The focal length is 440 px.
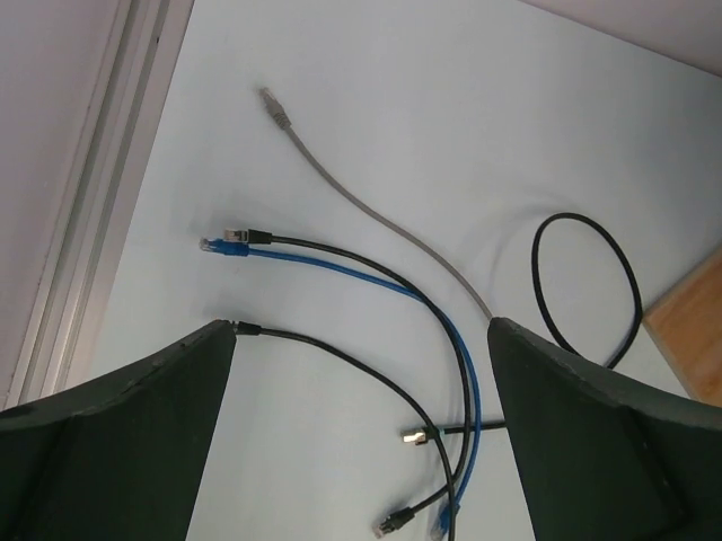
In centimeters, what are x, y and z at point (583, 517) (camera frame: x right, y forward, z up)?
(4.3, 8.6, -4.8)

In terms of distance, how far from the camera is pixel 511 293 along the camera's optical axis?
47.1cm

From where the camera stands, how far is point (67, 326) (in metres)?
0.393

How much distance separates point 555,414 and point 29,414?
0.329 feet

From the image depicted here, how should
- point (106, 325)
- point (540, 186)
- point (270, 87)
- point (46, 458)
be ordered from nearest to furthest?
1. point (46, 458)
2. point (106, 325)
3. point (270, 87)
4. point (540, 186)

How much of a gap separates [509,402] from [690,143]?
1.850 ft

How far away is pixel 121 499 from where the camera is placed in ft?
0.267

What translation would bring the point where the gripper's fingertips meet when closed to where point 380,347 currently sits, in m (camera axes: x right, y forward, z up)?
(0.018, 0.289, -0.056)

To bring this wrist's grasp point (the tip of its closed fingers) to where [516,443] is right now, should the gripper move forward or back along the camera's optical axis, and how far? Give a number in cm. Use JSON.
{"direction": "back", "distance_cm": 2.6}

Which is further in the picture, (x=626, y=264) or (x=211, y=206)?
(x=626, y=264)

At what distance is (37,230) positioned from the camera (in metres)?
0.384

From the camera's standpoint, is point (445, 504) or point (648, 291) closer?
point (445, 504)

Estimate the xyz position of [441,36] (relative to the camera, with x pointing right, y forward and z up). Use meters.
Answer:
(0.081, 0.463, 0.251)

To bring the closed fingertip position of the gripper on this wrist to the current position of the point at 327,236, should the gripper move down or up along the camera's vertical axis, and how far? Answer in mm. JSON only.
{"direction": "up", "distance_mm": 55}

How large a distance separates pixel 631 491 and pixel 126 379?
9.6 centimetres

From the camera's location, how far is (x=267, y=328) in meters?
0.415

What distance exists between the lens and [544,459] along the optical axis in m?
0.104

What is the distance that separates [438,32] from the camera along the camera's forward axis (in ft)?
1.516

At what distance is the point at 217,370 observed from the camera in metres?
0.133

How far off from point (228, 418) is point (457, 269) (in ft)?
0.877

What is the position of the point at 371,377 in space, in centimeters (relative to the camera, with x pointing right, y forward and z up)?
(0.7, 43.6, -10.2)

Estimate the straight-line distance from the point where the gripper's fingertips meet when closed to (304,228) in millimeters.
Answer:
289

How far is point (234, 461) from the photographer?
408mm

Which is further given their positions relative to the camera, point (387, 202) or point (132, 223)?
point (387, 202)

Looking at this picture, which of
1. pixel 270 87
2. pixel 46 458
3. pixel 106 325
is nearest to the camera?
pixel 46 458

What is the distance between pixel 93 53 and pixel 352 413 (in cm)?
41.6

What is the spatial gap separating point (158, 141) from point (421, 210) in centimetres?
25.8
